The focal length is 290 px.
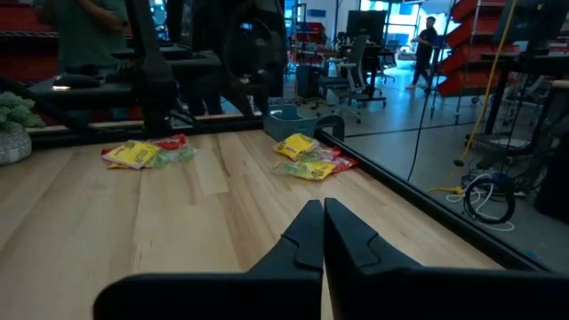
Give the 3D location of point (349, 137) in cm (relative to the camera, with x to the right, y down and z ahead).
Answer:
(73.7, -30.0, 340.0)

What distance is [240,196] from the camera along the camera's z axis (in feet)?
1.47

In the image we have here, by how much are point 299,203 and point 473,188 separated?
2.09 metres

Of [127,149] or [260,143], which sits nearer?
[127,149]

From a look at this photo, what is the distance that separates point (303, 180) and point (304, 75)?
180.57 inches

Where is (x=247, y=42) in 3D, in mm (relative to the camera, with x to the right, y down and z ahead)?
(-64, -196, 468)

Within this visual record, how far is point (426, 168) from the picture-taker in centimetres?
265.9

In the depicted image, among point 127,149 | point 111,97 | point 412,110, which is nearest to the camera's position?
point 127,149

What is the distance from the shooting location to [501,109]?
137.41 inches

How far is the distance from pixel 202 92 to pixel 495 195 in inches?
95.15

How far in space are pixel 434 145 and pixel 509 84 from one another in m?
1.29

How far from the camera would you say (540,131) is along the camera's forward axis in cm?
249.8

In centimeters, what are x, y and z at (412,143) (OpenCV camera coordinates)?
(140.8, -21.7, 324.6)

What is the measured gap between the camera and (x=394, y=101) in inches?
198.47

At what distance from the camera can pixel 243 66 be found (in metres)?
0.48

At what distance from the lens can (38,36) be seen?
82.30 inches

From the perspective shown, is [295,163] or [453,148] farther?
[453,148]

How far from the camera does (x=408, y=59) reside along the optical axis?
15.677 ft

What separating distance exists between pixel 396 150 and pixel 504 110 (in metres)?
1.66

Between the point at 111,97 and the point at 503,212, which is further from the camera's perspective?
the point at 503,212

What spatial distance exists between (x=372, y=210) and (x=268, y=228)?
0.515ft

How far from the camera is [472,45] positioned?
3519 millimetres

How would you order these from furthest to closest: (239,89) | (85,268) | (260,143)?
(260,143) → (239,89) → (85,268)
